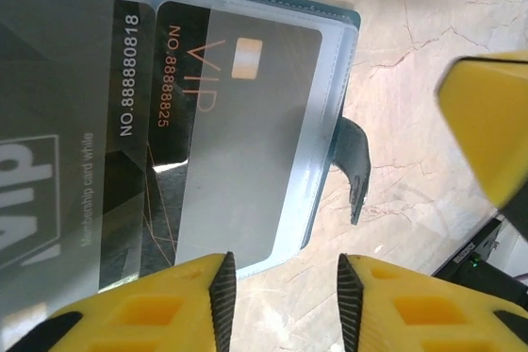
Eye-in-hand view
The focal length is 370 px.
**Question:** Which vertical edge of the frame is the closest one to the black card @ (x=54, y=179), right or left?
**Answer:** left

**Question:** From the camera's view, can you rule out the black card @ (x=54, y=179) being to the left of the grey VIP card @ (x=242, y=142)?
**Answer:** no

